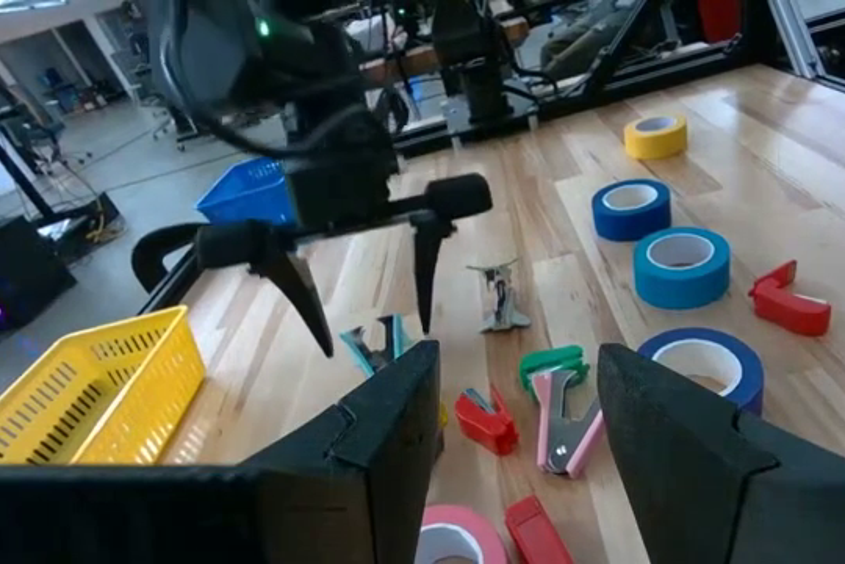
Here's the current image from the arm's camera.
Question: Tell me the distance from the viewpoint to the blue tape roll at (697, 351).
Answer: 267 mm

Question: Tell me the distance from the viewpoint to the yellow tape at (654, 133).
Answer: 508 mm

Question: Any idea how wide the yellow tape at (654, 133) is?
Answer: 61 mm

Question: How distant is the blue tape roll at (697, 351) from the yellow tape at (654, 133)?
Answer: 311 mm

